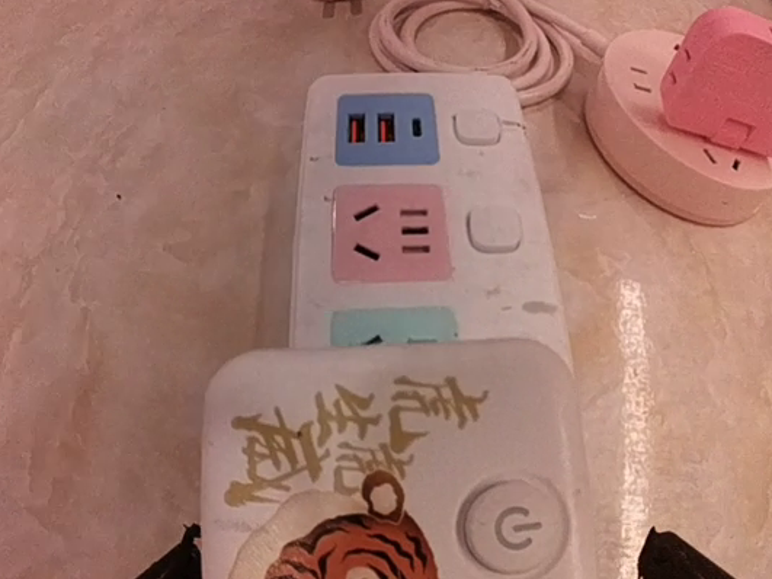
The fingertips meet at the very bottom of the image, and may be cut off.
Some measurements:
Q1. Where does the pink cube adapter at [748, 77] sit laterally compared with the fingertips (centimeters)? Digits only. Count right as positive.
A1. 11.5

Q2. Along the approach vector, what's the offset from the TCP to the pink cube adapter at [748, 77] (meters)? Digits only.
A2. 0.101

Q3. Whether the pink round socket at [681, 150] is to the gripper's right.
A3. Yes.

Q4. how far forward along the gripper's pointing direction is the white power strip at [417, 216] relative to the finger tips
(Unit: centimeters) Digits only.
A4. 8.7

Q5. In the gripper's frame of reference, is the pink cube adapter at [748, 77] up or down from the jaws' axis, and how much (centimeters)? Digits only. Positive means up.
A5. 10.1

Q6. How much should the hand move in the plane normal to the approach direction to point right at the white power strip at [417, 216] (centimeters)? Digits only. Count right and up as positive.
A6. [-0.1, 4.8]

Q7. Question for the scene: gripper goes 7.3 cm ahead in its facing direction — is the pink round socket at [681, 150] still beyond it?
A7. Yes.

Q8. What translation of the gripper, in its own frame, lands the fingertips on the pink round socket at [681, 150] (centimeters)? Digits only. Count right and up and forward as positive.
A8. [10.1, 6.9, 12.3]

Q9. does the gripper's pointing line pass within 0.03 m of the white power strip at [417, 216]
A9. No.

